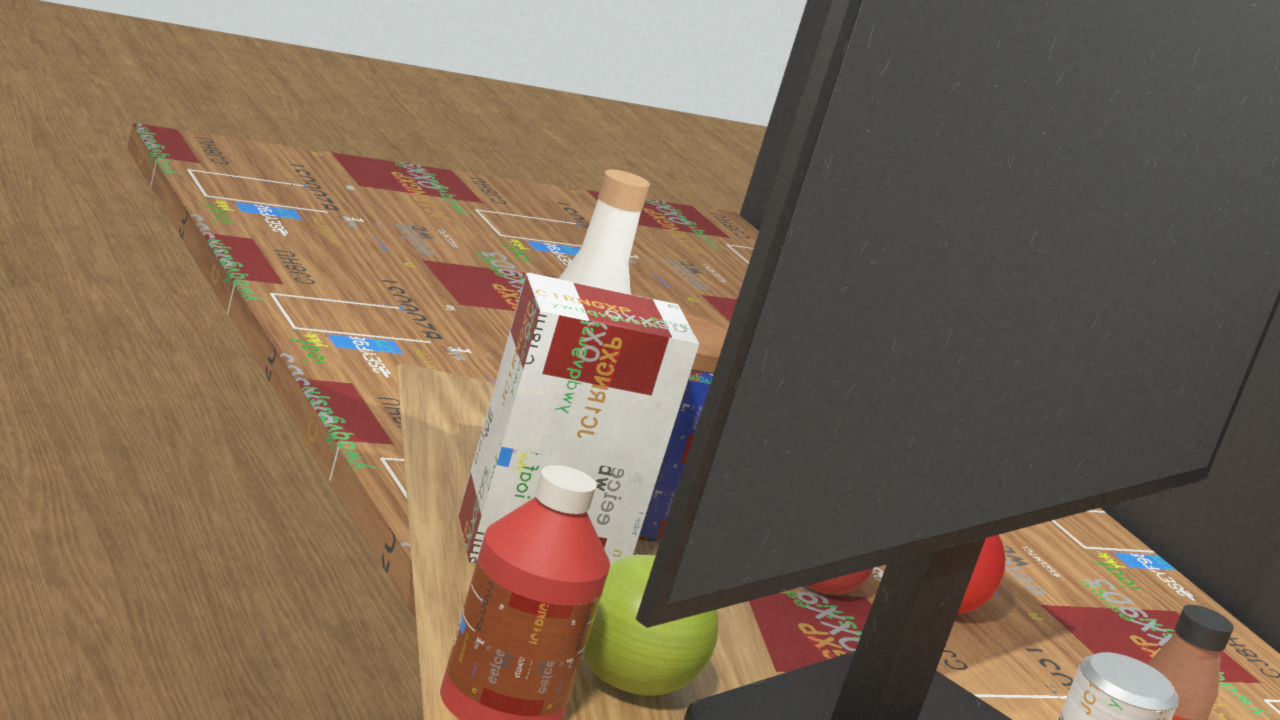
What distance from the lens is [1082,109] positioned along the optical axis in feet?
3.384

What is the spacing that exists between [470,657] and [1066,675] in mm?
473

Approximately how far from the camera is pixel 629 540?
1307 mm

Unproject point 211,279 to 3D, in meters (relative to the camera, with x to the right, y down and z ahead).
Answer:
(-0.347, -0.065, 1.687)

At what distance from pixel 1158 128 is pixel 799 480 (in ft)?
0.956

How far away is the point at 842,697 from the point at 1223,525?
536 mm

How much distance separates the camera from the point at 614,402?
1268mm

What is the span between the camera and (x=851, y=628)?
1362 millimetres

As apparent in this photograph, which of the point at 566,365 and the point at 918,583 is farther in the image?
the point at 566,365

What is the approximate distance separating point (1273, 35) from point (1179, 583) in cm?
57.6

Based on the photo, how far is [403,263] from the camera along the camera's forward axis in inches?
70.44

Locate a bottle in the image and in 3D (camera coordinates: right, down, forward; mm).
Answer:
[1194, 660], at (314, 170, 1179)

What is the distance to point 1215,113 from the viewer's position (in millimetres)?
1144

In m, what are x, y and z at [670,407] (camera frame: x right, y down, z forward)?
(0.019, 0.029, 1.276)

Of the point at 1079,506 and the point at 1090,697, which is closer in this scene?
the point at 1090,697

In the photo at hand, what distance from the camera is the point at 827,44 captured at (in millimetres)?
858

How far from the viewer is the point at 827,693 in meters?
1.243
